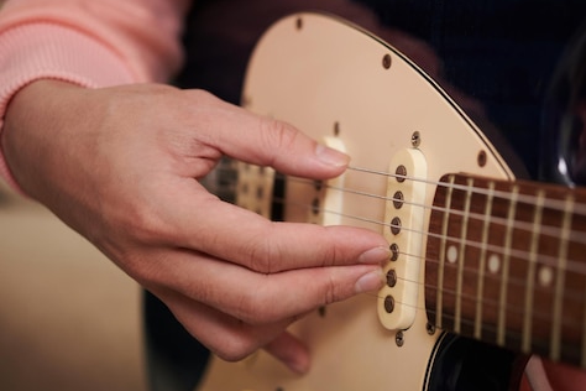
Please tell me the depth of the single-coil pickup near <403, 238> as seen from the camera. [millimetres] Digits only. 412
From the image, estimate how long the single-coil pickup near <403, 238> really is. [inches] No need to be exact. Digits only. 3
